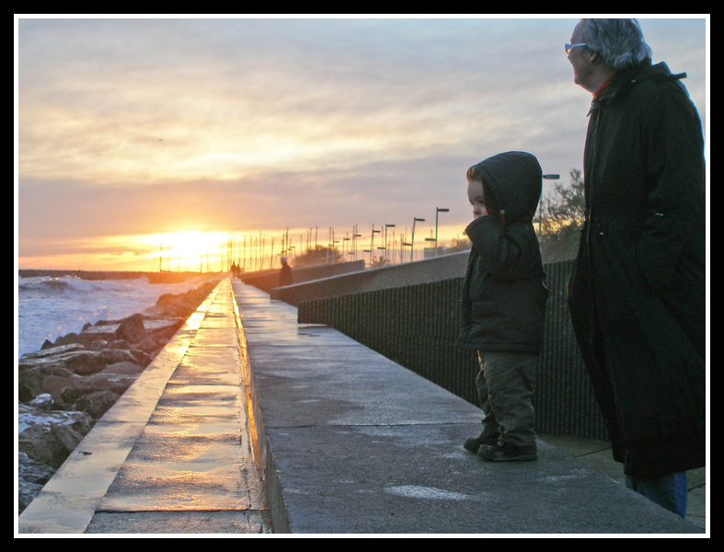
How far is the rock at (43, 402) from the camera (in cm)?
739.1
